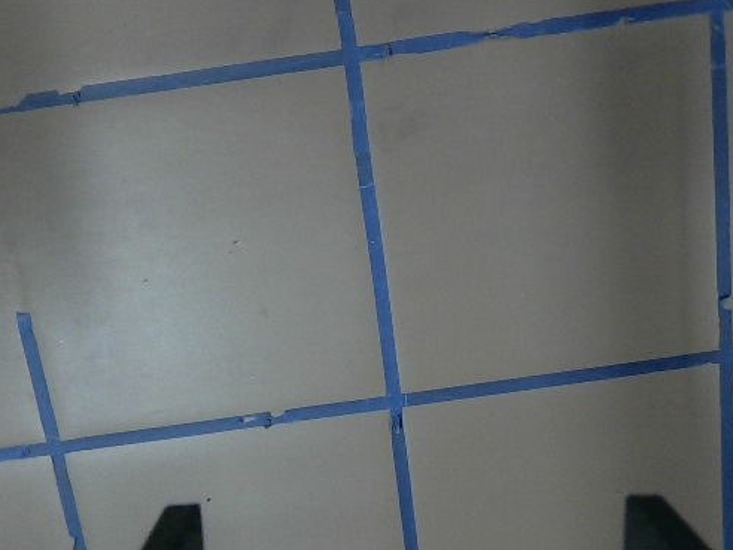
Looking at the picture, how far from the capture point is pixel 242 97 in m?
0.452

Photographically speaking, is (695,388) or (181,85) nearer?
(181,85)

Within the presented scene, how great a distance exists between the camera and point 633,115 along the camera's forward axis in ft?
1.516

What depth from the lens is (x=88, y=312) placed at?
479 millimetres

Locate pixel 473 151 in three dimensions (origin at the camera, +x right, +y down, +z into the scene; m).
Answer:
(0.071, -0.083, 0.464)

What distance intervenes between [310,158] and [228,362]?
0.155m

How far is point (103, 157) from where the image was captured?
0.457 meters

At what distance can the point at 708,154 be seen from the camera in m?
0.469

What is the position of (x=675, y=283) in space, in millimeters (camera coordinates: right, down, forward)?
(216, 6, 488)

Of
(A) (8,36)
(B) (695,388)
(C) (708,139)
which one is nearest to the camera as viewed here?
(A) (8,36)

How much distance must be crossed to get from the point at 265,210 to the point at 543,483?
0.937 ft

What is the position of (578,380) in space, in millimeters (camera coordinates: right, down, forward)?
(153, 76, 502)

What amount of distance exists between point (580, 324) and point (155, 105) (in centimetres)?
32.7

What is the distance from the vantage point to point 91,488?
1.664 feet

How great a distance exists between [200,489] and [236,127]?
264 mm

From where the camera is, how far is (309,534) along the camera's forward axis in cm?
52.2

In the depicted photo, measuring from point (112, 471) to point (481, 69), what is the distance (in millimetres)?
385

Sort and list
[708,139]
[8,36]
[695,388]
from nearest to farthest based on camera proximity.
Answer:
[8,36]
[708,139]
[695,388]

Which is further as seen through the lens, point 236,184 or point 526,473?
point 526,473

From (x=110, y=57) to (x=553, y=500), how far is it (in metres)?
0.440

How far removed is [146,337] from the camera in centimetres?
48.4

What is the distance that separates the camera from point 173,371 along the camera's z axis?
0.490 metres

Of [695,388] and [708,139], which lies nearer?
[708,139]
